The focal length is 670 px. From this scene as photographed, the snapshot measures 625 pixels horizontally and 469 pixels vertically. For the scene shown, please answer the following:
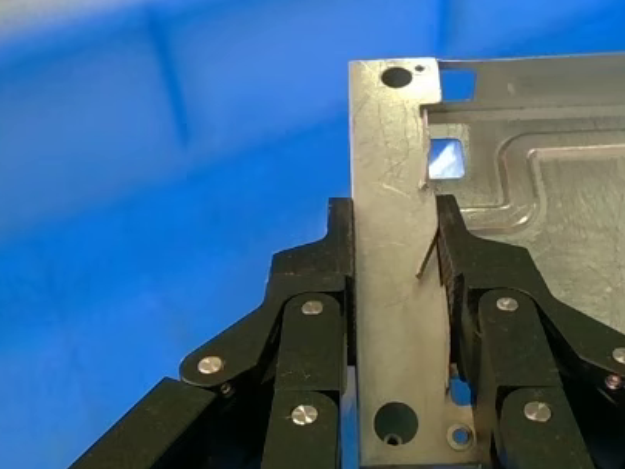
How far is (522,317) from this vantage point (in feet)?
0.384

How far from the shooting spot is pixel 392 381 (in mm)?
145

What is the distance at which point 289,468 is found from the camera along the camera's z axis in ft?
0.294

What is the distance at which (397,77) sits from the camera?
19.8 centimetres

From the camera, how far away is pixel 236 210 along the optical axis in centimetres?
29.7
